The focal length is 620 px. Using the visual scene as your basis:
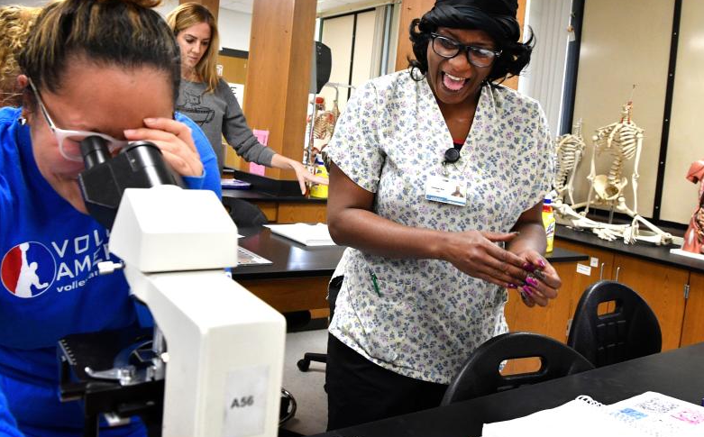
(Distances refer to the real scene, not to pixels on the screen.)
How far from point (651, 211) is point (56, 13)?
4.50 m

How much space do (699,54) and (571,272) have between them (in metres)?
2.12

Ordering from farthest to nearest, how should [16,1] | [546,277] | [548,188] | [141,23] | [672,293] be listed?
[16,1], [672,293], [548,188], [546,277], [141,23]

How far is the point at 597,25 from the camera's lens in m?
4.81

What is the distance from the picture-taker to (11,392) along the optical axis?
85 cm

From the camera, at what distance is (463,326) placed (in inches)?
55.5

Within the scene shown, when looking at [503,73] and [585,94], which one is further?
[585,94]

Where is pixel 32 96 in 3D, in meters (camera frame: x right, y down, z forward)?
(-0.41, -0.16, 0.79)

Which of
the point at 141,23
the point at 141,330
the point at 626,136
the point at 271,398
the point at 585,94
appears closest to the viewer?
the point at 271,398

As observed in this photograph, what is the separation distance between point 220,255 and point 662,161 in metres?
4.55

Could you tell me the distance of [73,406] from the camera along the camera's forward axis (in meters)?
0.89

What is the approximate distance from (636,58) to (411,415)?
4.31 m

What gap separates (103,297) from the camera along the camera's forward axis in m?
0.88

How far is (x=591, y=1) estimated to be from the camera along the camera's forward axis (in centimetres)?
485

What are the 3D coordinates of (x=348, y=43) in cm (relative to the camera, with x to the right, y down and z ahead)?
(-5, -229, 808)

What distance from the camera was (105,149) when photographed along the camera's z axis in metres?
0.65

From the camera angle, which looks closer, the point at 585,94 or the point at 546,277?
the point at 546,277

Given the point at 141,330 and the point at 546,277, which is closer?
the point at 141,330

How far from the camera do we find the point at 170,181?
1.78ft

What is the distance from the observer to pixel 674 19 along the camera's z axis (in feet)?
14.2

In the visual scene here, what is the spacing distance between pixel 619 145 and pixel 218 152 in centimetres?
269

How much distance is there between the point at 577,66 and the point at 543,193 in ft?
12.7

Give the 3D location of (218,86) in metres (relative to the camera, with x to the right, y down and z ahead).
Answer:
(-0.69, -0.68, 3.16)
